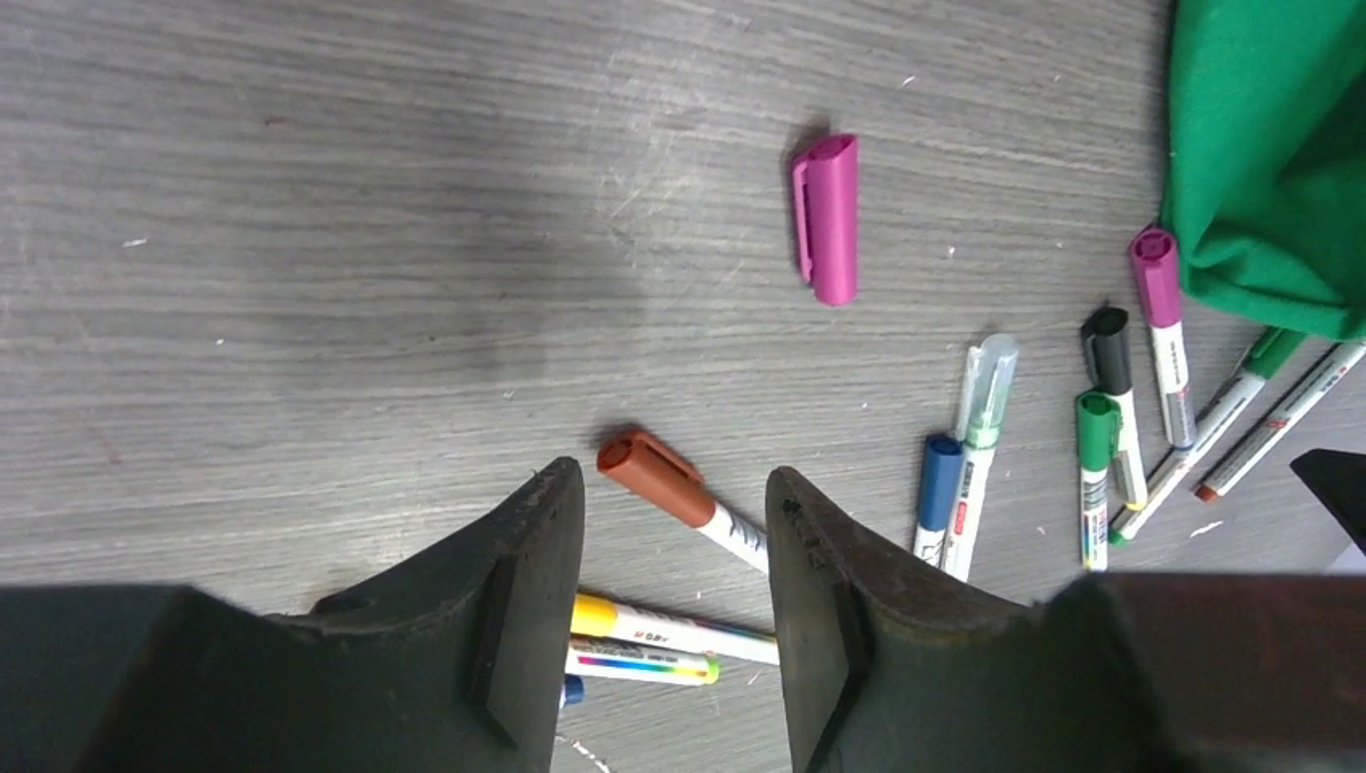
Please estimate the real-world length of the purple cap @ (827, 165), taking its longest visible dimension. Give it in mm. 40 mm, roughly.
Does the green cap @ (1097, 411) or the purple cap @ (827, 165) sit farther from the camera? The green cap is further.
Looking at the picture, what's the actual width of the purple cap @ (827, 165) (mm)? It's about 14 mm across.
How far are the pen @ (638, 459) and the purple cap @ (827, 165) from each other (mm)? Looks like 84 mm.
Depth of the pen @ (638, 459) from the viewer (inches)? Around 7.0 in.
